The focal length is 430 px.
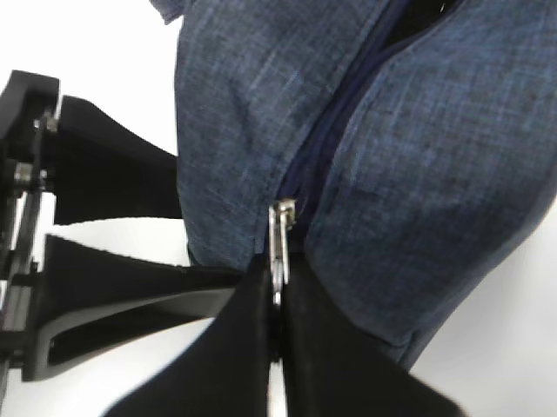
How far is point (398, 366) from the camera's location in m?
0.07

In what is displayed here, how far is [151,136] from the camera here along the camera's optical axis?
0.37 m

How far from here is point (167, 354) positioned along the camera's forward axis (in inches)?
11.08

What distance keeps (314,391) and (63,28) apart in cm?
50.4

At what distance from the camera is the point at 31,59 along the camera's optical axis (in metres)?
0.44

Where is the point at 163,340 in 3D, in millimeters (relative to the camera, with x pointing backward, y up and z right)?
(-286, -99, -78)

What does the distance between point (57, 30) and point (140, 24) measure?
9.4 cm

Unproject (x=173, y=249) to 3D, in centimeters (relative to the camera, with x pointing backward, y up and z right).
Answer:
(-31.6, -4.2, -7.9)

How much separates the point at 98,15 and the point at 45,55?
7.0 centimetres

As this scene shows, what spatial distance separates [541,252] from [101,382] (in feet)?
0.97

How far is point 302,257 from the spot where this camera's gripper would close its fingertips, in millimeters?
14

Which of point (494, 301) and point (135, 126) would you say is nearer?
point (494, 301)

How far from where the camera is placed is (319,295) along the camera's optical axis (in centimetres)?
9.2

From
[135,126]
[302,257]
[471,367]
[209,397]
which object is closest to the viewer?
[209,397]

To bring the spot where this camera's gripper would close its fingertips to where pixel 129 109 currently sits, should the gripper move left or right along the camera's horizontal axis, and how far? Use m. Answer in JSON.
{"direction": "left", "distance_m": 0.136}

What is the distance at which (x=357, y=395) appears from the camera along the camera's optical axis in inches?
2.34

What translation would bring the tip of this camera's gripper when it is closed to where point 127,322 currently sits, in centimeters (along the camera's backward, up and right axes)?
(-2.3, -1.8, -5.0)

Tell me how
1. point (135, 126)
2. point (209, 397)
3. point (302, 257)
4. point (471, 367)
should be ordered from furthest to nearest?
point (135, 126) > point (471, 367) > point (302, 257) > point (209, 397)

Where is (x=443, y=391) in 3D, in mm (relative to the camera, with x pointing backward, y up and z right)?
(-249, -115, 94)

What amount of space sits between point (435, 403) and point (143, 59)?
0.42 m

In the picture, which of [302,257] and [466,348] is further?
[466,348]

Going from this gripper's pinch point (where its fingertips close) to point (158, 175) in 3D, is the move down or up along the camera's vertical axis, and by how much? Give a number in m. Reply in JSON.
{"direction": "up", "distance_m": 0.032}

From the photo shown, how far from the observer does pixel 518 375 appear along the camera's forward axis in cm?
24.7

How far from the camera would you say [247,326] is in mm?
81

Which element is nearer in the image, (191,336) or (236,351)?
(236,351)

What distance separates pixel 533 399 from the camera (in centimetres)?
24.0

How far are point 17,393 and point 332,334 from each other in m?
0.29
